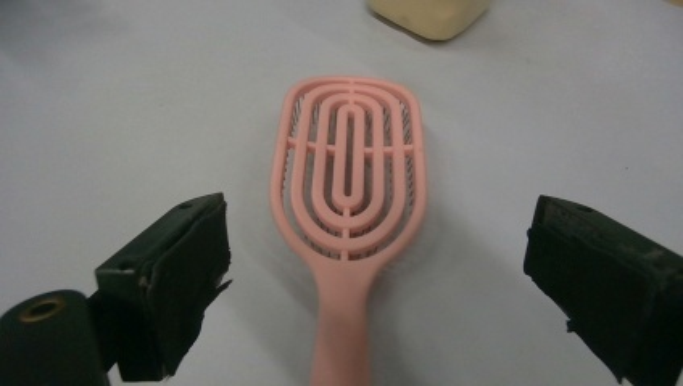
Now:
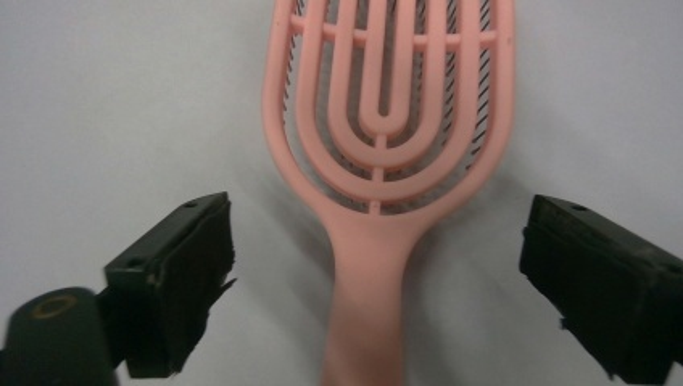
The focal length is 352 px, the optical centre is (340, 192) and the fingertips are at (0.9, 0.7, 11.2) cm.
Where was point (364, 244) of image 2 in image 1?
[338, 280]
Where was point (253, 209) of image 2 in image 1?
[257, 269]
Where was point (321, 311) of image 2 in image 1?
[308, 337]
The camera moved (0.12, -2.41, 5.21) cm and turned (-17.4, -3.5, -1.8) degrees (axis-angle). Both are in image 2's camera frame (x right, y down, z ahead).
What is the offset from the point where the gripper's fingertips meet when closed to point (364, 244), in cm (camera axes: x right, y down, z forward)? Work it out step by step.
Match in image 1: (338, 280)
Lens distortion: small
With the camera's turn undone = (338, 280) rotated by (17.4, 3.5, 1.8) degrees = (358, 172)
Shift in y = 172 − 244 = -72 px
Pixels from centre = 172 − 192 = -20 px
Depth = (focal length × move down − pixels from centre × move ahead) / shift = (352 × (-2.41) − (-20) × 5.21) / (-72) = (-848.32 − (-104.2)) / (-72) = -744.12 / (-72) = 10.3 cm
Right of the camera = (x − centre x) × depth / focal length = (364 − 340) × 10.3 / 352 = 0.7 cm
Down from the camera = (y − centre y) × depth / focal length = (244 − 192) × 10.3 / 352 = 1.5 cm
From the fingertips = (right, down, depth) − fingertips = (0.7, 1.5, 10.3) − (0.9, 0.7, 11.2) = (-0.2, 0.8, -0.9) cm
Between the fingers? yes
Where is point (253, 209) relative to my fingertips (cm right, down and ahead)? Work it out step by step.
Match in image 1: (257, 269)
Lens distortion: small
With the camera's turn undone = (257, 269) rotated by (17.4, 3.5, 1.8) degrees = (280, 158)
Shift in y = 158 − 209 = -51 px
Pixels from centre = 158 − 192 = -34 px
Depth = (focal length × move down − pixels from centre × move ahead) / shift = (352 × (-2.41) − (-34) × 5.21) / (-51) = (-848.32 − (-177.14)) / (-51) = -671.18 / (-51) = 13.2 cm
Right of the camera = (x − centre x) × depth / focal length = (253 − 340) × 13.2 / 352 = -3.3 cm
Down from the camera = (y − centre y) × depth / focal length = (209 − 192) × 13.2 / 352 = 0.6 cm
From the fingertips = (right, down, depth) − fingertips = (-3.3, 0.6, 13.2) − (0.9, 0.7, 11.2) = (-4.2, -0.1, 2.0) cm
Between the fingers? no
